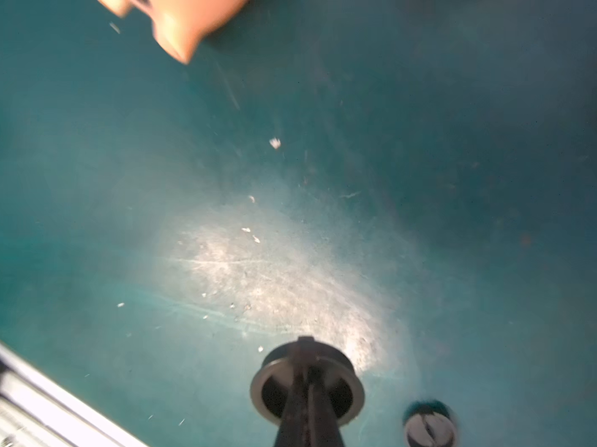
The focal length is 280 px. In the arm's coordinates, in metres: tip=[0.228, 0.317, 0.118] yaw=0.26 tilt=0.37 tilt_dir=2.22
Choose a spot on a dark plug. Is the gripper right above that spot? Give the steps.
Dark plug: at (268, 377)
Spot straight below the gripper: (323, 298)
Error right in the image ≈ -0.011 m
Error up in the image ≈ 0.007 m, after correcting for the viewing angle (in raw pixels, the point is below the landing spot)
Image right, in the arm's axes = (cos(yaw), sin(yaw)) = (cos(0.26), sin(0.26)) = (0.966, 0.257)
Image up, in the arm's axes = (-sin(yaw), cos(yaw)) = (-0.257, 0.966)
Move = error right × image right + error up × image up = -0.011 × (0.966, 0.257) + 0.007 × (-0.257, 0.966) = (-0.012, 0.004) m
New position = tip + move = (0.228, 0.317) + (-0.012, 0.004) = (0.216, 0.321) m
Distance to move = √((-0.012)² + 0.004²) = 0.013 m
Lined up (within 0.02 m)? 0.013 < 0.02, so yes
